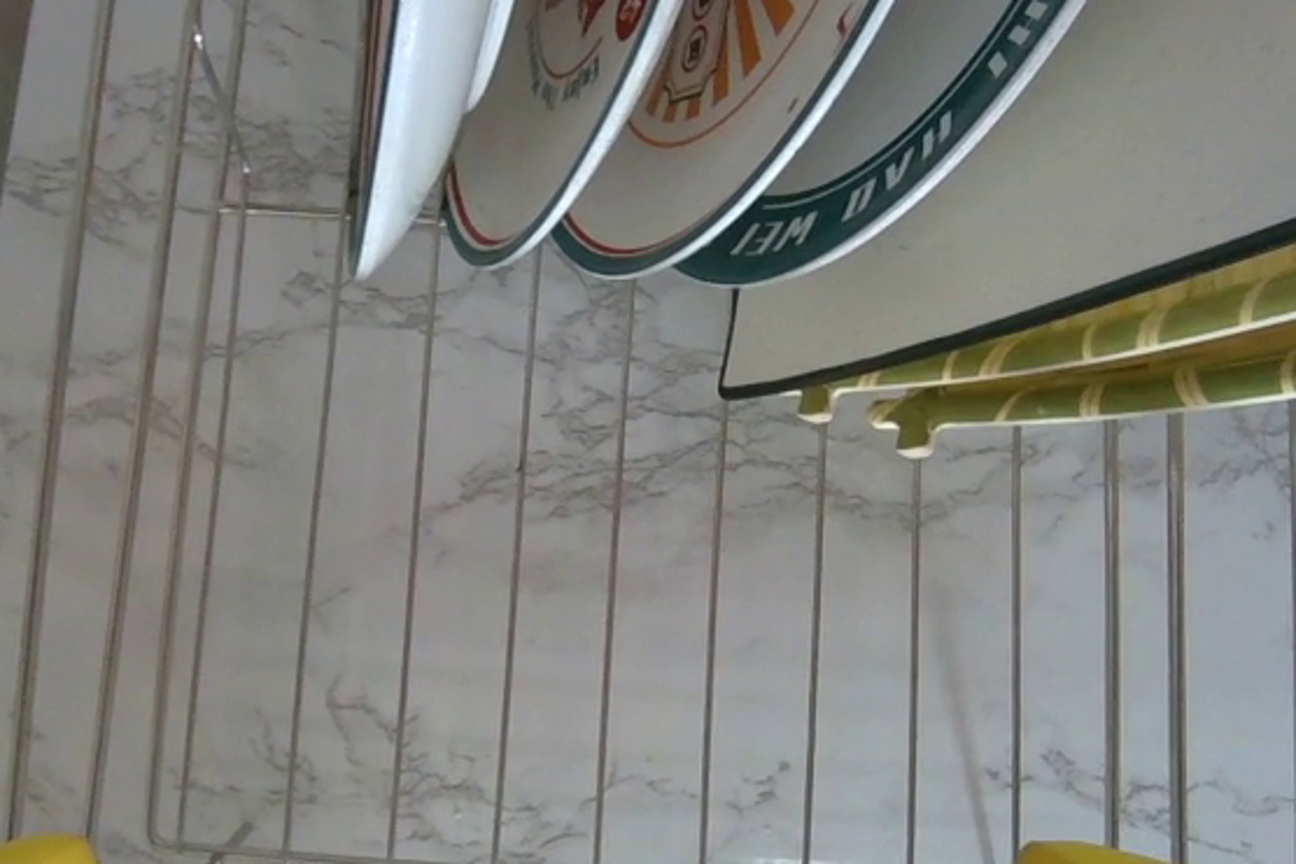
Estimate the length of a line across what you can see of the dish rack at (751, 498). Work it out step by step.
Actual size: about 36.9 cm
Edges: (37, 492), (1186, 503)
Size in pixels = sqrt((1186 - 37)^2 + (503 - 492)^2) = 1149 px
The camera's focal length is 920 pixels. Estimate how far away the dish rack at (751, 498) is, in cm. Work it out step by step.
Depth = focal length * actual size / size in pixels = 920 * 36.9 / 1149 = 29.5 cm
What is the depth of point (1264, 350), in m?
0.197
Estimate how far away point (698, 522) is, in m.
0.299
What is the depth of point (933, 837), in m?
0.287
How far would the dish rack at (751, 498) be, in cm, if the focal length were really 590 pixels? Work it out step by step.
Depth = focal length * actual size / size in pixels = 590 * 36.9 / 1149 = 18.9 cm
